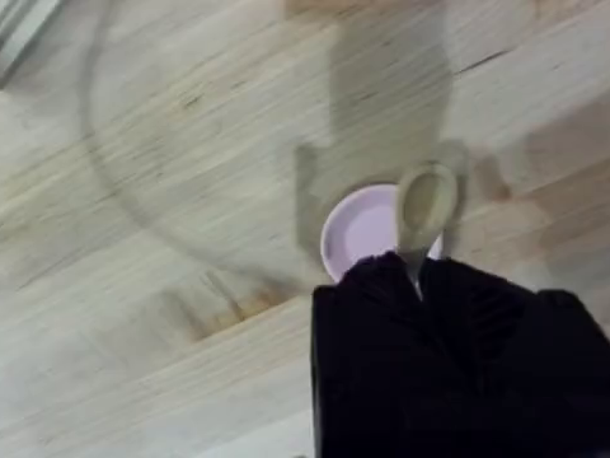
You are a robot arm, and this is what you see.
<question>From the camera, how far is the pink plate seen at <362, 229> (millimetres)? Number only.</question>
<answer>304</answer>
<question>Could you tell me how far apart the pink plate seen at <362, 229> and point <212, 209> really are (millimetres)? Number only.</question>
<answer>99</answer>
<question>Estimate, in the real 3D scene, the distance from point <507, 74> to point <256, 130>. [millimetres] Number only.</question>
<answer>156</answer>
